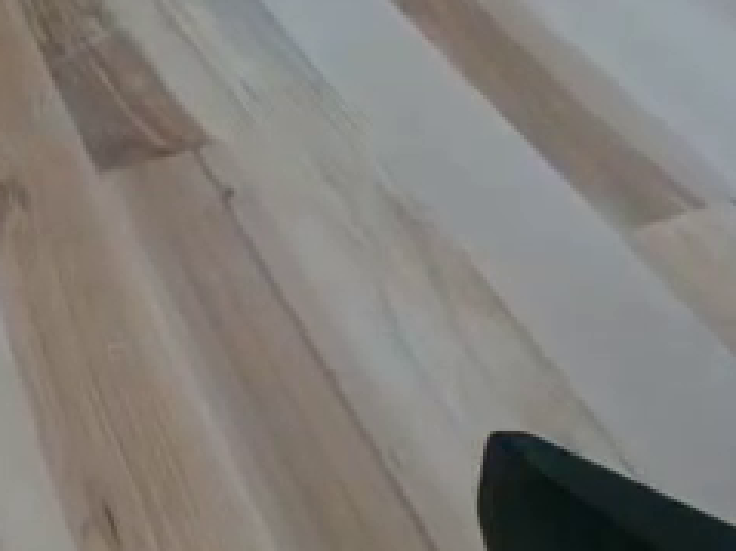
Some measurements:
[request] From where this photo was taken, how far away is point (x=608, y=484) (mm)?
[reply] 98 millimeters.
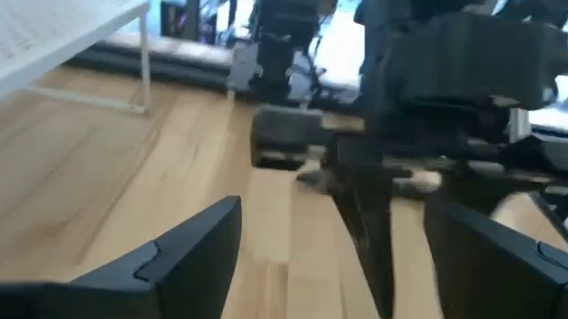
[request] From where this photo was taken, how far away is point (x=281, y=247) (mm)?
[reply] 314 millimeters.
